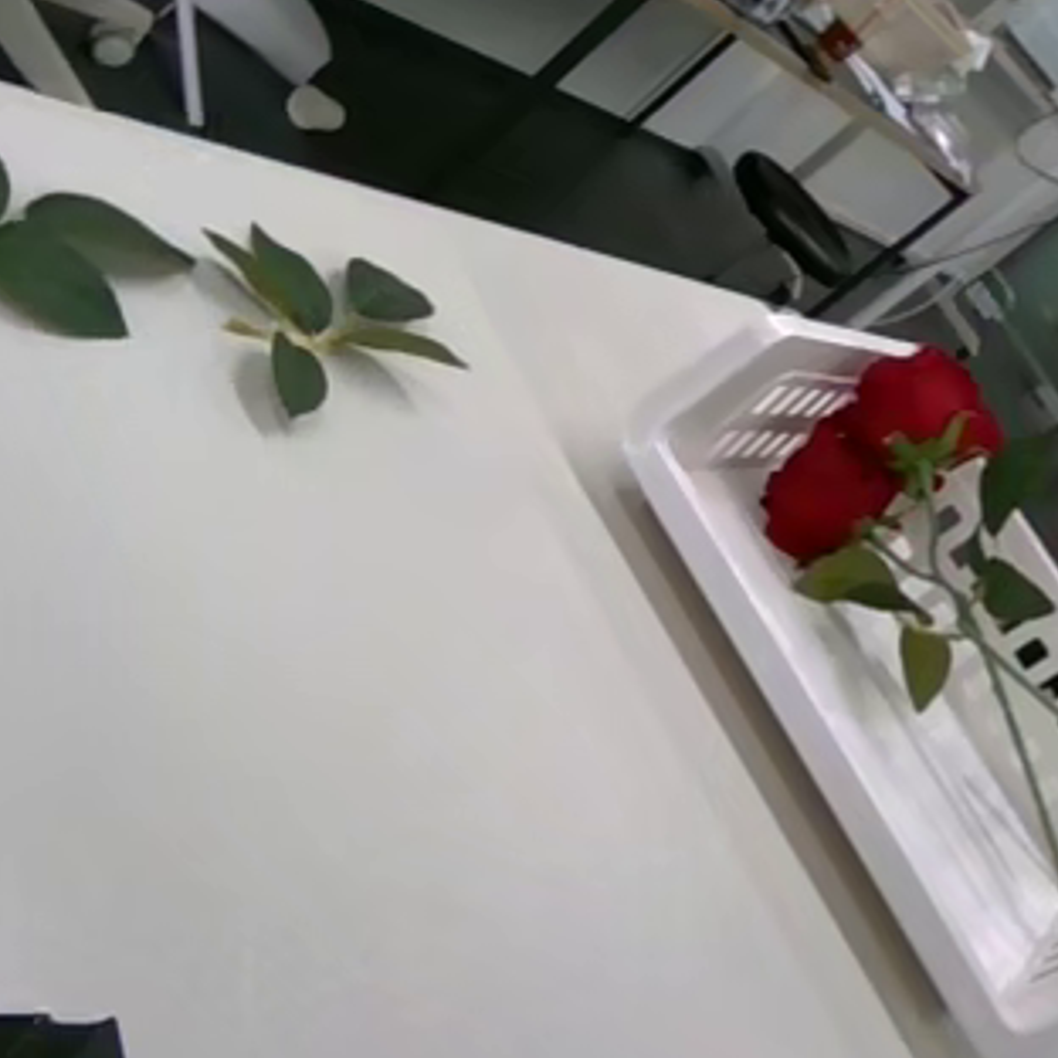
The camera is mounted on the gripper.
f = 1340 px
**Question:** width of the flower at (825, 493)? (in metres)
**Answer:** 0.073

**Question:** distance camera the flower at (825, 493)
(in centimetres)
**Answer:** 76.9

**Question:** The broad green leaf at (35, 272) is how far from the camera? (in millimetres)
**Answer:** 442

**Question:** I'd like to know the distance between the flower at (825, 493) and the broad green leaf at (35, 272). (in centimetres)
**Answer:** 44.6

